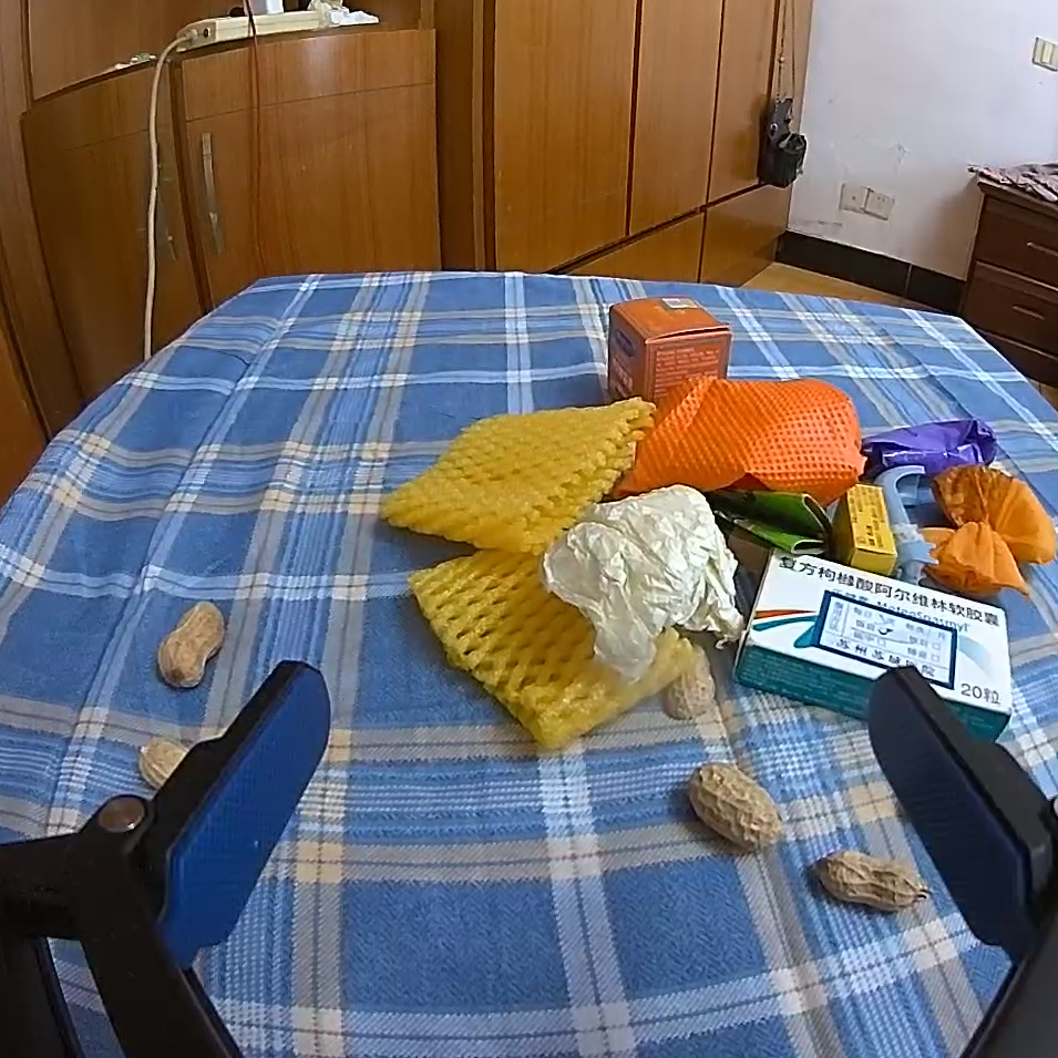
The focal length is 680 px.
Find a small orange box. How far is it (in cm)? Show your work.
Position in the image: (668, 349)
Opposite edges: (607, 350), (730, 350)
Size in the image = 730 - 607 = 123 px
True size ~ 5.8 cm
Depth = focal length * true size / size in the image = 680 * 5.8 / 123 = 32.1 cm
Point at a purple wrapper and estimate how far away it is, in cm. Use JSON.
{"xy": [928, 443], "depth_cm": 28.8}
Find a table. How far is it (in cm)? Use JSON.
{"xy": [435, 1019], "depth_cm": 11.6}
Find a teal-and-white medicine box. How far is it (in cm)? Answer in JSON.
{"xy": [879, 648], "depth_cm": 19.0}
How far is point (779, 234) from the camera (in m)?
2.19
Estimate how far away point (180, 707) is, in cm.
17.6
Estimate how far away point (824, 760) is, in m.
0.18
